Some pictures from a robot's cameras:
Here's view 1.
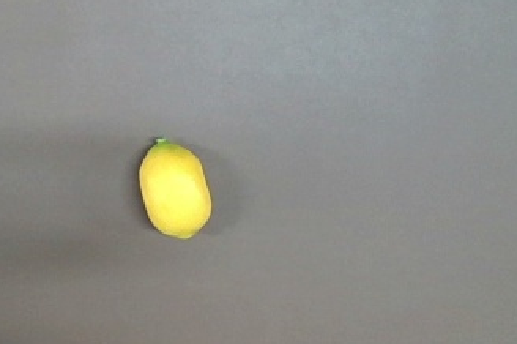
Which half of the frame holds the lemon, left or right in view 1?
left
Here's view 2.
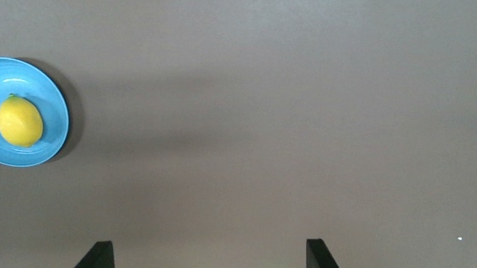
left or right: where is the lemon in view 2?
left
